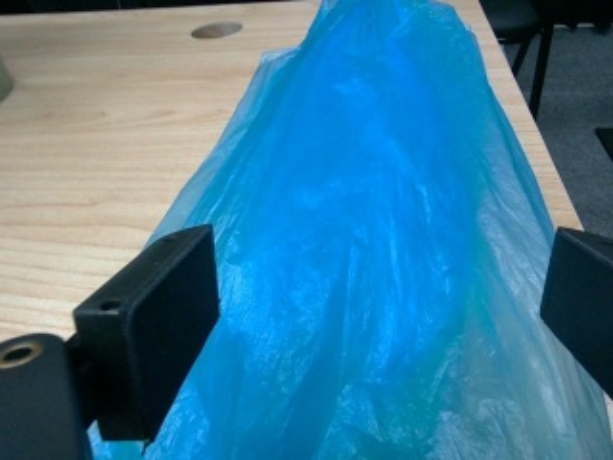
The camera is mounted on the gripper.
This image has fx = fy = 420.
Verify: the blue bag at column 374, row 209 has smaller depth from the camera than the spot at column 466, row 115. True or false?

true

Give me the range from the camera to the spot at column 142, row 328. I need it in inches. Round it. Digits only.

3

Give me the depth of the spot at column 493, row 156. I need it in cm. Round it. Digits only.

20

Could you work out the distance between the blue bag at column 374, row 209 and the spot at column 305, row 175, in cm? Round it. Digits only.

4

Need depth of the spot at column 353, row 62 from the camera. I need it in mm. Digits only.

272

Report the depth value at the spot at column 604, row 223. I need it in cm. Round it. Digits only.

96

